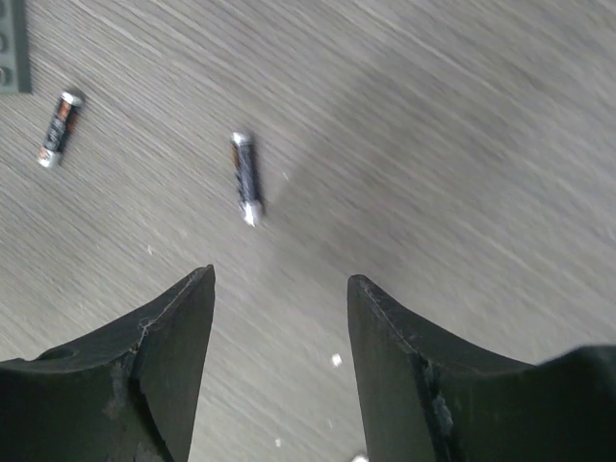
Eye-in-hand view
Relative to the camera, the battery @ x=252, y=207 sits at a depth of 20.1 cm.
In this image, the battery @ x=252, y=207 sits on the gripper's left.
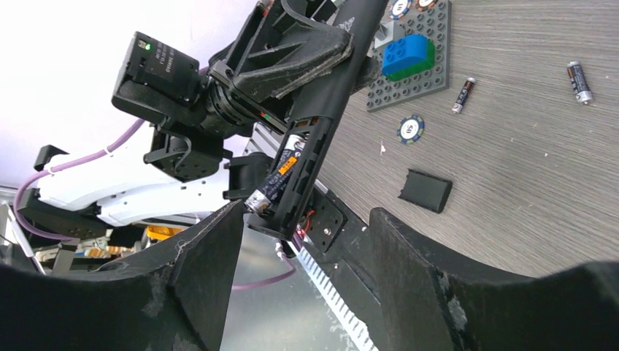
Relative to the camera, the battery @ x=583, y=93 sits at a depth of 27.4 cm.
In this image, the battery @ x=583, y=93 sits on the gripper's right.
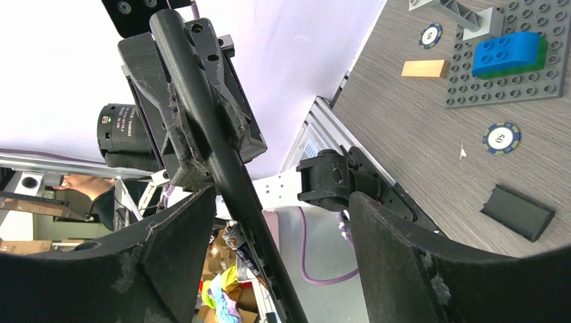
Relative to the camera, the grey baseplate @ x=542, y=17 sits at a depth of 32.3 cm.
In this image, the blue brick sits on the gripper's right.
